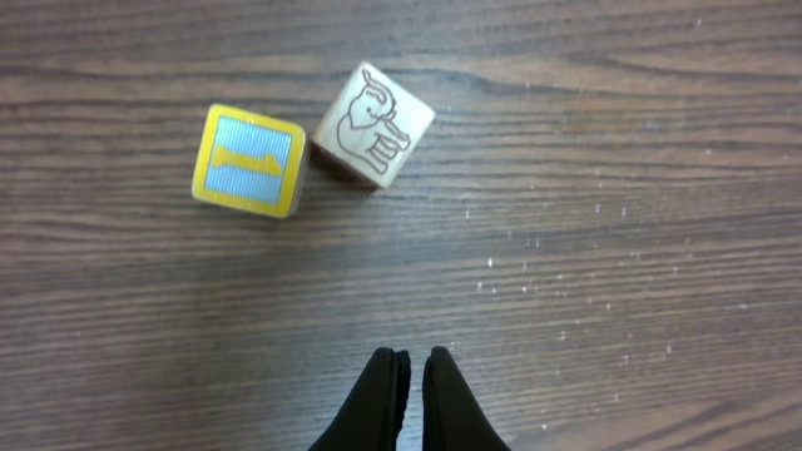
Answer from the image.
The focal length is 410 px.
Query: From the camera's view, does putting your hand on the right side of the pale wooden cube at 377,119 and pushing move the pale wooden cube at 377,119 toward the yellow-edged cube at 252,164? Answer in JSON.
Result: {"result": "yes"}
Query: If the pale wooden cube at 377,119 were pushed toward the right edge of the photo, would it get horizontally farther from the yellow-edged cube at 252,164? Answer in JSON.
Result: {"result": "yes"}
